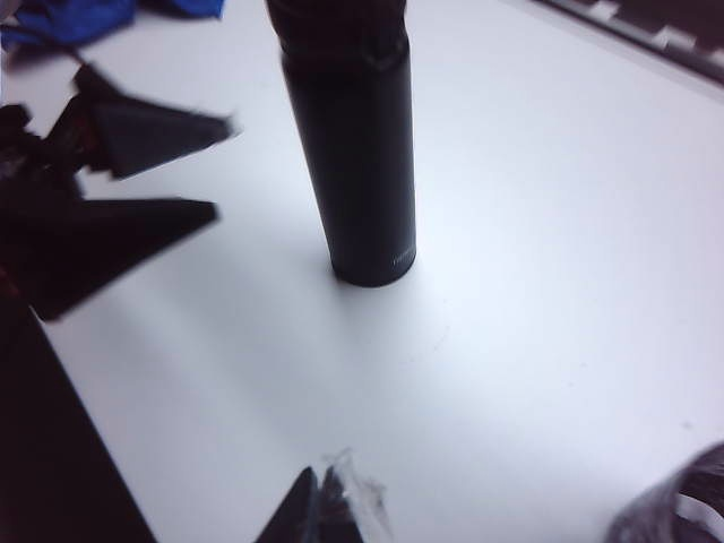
Depth-wise, which is further back, the spot at pixel (690,136) or the spot at pixel (363,474)? spot at pixel (690,136)
Looking at this photo, what's the depth of the thermos at pixel (356,148), in cm? Leave out the unit. 26.2
i need the depth for the spot at pixel (529,246)
(Unit: cm) Leave out the unit. 37.7
Tell me the distance between the spot at pixel (690,136) and the thermos at pixel (356,148). (Unit: cm) Leave out the unit. 31.5
